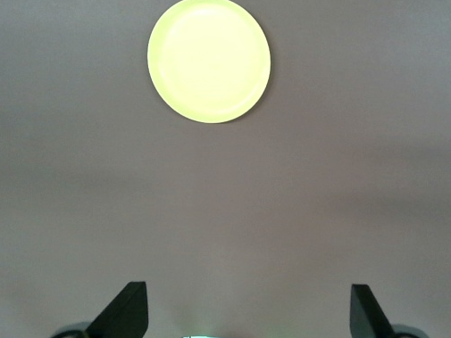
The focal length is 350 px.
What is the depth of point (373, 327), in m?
0.12
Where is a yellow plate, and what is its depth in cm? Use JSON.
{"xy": [208, 49], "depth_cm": 53.1}
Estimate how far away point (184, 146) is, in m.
0.58
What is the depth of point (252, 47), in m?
0.53
